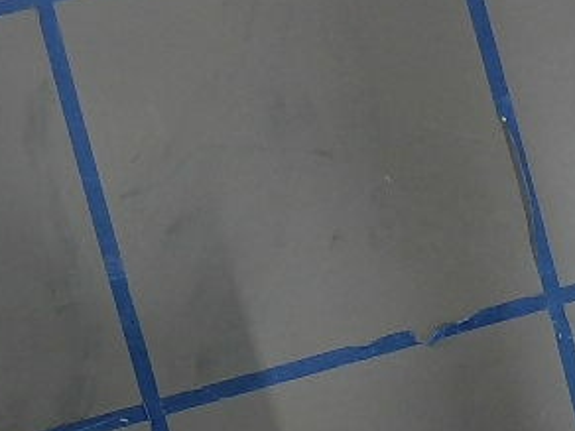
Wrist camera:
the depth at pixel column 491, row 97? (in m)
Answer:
About 0.538 m
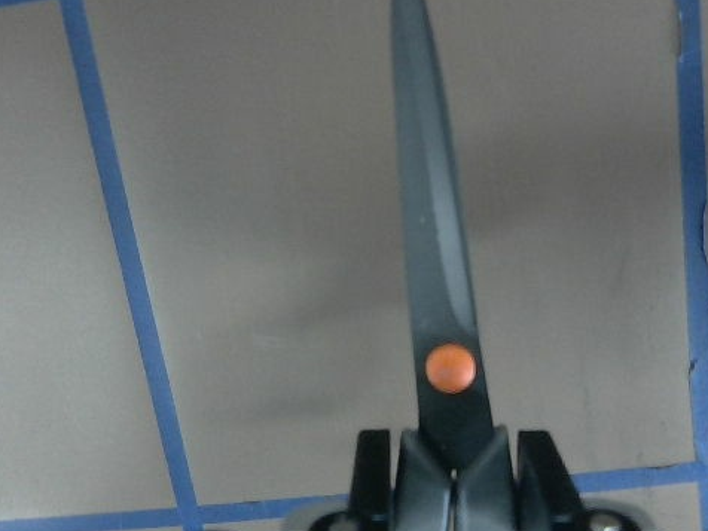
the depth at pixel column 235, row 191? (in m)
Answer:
About 0.301 m
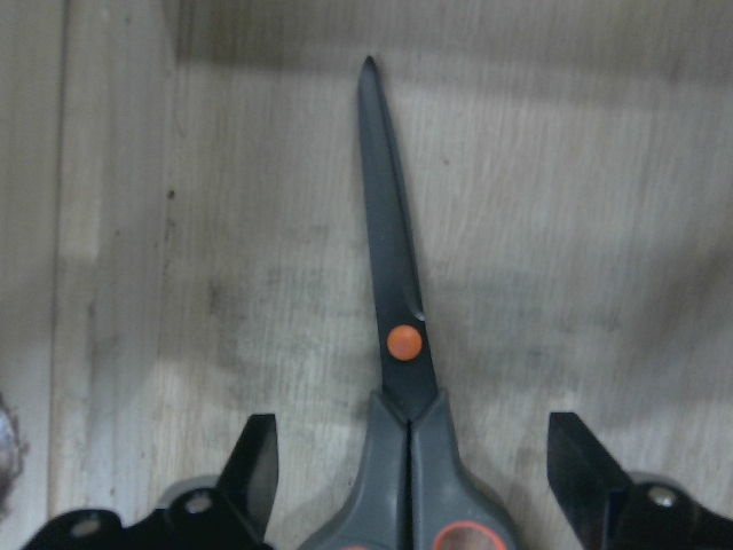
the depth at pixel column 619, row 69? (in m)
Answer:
About 0.166 m
